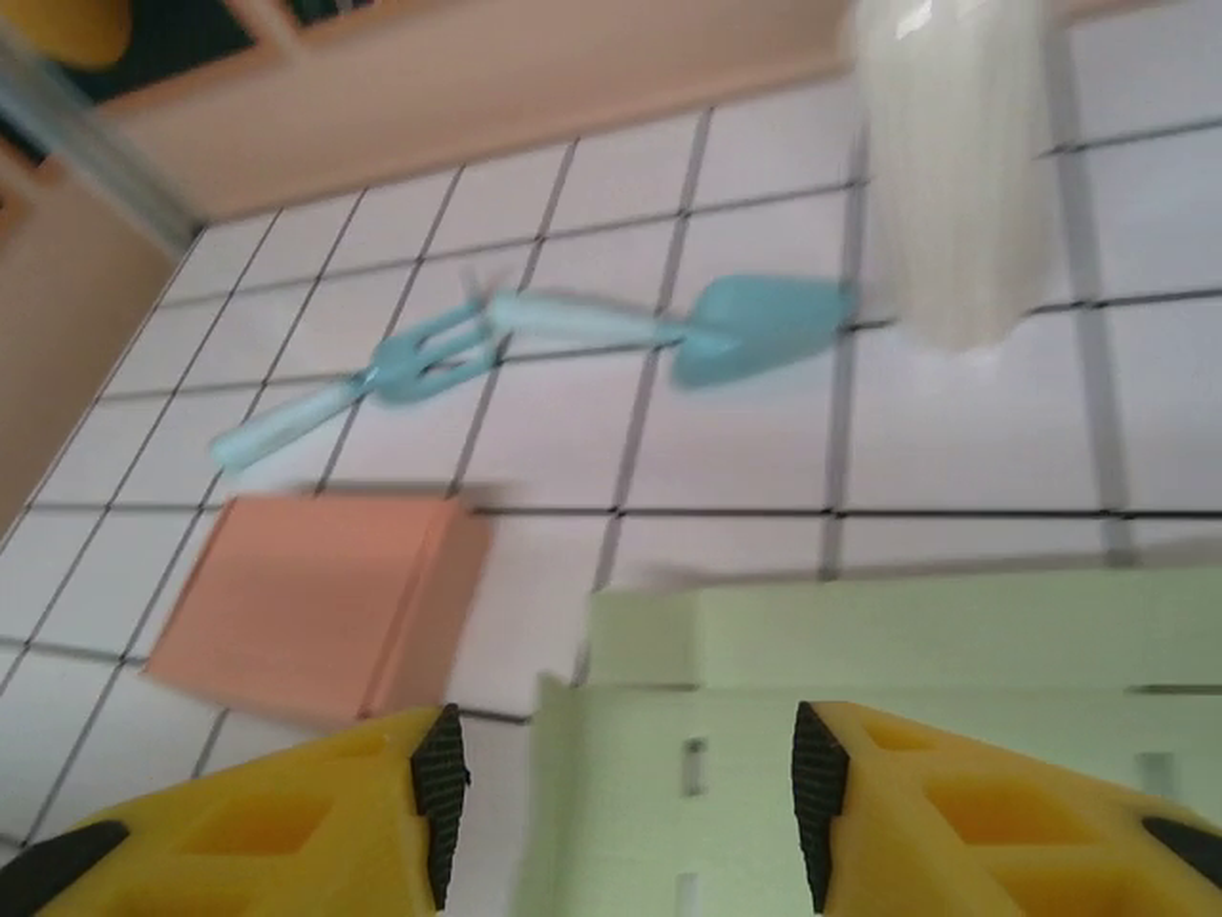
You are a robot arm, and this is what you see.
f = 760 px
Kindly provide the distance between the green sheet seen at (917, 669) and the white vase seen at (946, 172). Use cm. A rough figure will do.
17

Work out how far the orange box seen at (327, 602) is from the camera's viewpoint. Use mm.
341

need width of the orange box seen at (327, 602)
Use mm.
106

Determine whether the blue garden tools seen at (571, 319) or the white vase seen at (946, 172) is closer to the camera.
white vase

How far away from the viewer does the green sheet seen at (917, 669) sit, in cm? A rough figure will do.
27

